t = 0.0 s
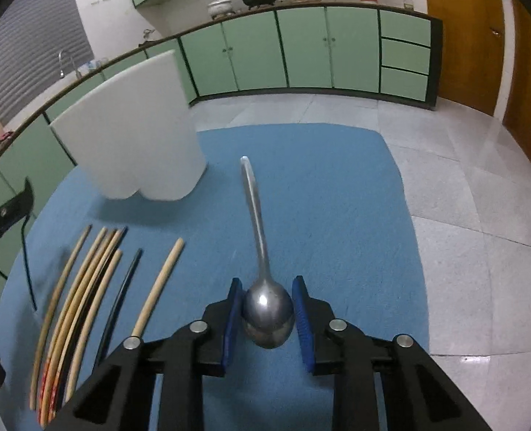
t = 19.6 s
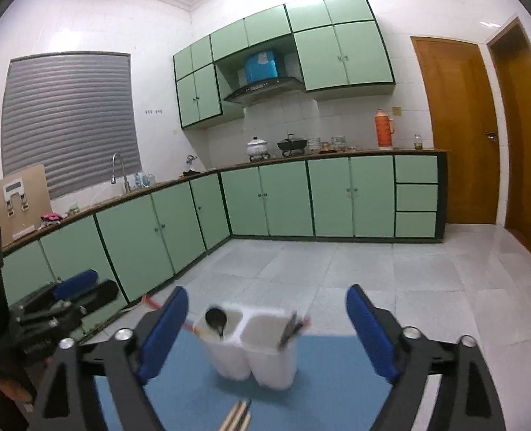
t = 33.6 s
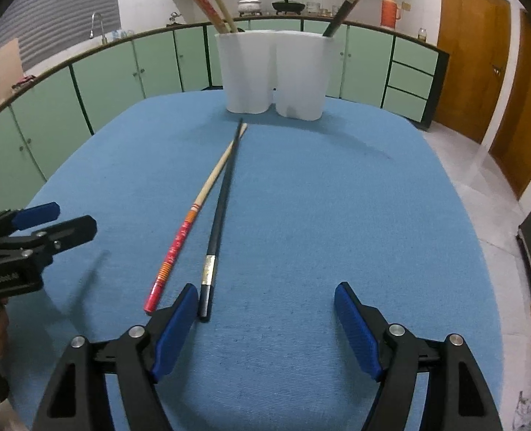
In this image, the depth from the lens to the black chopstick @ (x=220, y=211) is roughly 0.166 metres.
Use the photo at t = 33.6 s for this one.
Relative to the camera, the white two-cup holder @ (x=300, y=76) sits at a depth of 0.238 metres.
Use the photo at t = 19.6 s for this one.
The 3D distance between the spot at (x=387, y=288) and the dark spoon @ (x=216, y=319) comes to 1.219 metres.
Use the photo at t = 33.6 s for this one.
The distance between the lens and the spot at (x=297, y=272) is 0.136 metres.
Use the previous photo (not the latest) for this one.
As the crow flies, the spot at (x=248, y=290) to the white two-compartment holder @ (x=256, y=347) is 1.260 metres.
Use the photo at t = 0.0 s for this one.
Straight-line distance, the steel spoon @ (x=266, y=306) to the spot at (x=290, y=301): 0.014 metres.
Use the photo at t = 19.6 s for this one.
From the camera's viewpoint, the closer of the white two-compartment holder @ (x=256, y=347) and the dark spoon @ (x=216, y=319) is the white two-compartment holder.
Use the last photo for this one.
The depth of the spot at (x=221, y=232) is 0.158 metres.
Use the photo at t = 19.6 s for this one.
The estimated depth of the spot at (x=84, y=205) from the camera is 1.451 metres.
